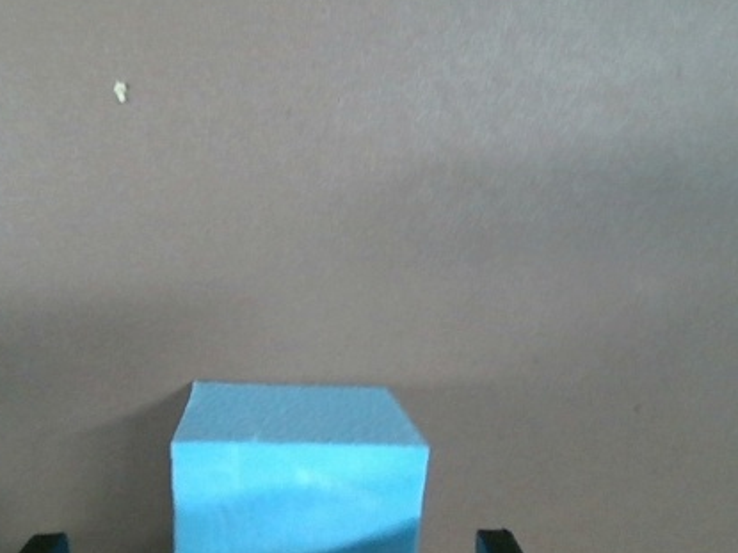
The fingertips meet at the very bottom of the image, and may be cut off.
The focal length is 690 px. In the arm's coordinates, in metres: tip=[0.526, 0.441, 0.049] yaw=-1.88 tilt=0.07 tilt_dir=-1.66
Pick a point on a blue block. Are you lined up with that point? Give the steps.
Blue block: at (296, 539)
Where the gripper would land: (273, 543)
Error right in the picture ≈ 0.005 m
Error up in the picture ≈ 0.008 m
Picture right, in the arm's axes = (cos(yaw), sin(yaw)) = (cos(-1.88), sin(-1.88)) = (-0.304, -0.953)
Picture up, in the arm's axes = (-sin(yaw), cos(yaw)) = (0.953, -0.304)
Move = error right * picture right + error up * picture up = 0.005 * (-0.304, -0.953) + 0.008 * (0.953, -0.304) = (0.006, -0.007) m
Target = tip + move = (0.526, 0.441) + (0.006, -0.007) = (0.532, 0.434) m
Length of the move = sqrt(0.006^2 + (-0.007)^2) = 0.009 m
Lined up (within 0.02 m)? 0.009 < 0.02, so yes
